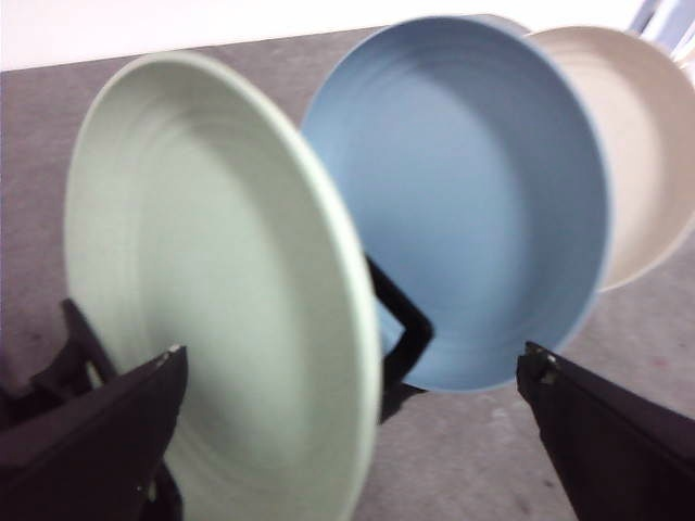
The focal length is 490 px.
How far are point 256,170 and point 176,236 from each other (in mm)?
67

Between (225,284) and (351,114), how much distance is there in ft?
0.522

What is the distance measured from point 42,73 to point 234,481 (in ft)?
1.520

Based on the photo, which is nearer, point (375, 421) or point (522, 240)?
point (375, 421)

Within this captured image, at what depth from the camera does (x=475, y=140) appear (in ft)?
0.891

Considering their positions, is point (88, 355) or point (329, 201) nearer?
point (329, 201)

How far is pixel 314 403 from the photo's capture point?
181mm

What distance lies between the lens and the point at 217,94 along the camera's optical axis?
0.178 metres

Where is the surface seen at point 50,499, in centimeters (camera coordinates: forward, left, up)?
(8.1, 5.0, -3.9)

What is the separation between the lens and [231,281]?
211 mm

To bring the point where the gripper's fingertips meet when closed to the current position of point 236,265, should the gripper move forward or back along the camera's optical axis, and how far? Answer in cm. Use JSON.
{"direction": "forward", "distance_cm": 7.6}

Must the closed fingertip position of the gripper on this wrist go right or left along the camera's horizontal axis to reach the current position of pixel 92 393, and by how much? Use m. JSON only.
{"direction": "left", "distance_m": 0.055}

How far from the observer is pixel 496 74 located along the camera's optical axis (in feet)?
0.803

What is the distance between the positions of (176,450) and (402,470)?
0.430 feet

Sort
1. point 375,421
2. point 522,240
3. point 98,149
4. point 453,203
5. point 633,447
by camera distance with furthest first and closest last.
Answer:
point 453,203
point 522,240
point 98,149
point 375,421
point 633,447

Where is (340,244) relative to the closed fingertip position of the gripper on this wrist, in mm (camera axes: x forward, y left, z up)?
(10, 4, 32)

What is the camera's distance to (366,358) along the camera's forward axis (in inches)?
5.52

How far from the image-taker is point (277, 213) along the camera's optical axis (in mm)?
184

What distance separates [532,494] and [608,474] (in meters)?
0.233

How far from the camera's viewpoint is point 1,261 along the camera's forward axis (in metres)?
0.332

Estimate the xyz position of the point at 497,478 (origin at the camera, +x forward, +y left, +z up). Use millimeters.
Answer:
(302, -87, -132)

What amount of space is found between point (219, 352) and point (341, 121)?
176 millimetres

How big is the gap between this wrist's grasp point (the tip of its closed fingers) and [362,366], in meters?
0.009

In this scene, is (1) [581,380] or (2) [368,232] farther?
(2) [368,232]

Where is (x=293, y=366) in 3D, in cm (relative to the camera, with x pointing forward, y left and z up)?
(19.1, 2.4, -4.1)

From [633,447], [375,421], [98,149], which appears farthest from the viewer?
[98,149]

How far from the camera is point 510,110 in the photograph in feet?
0.808
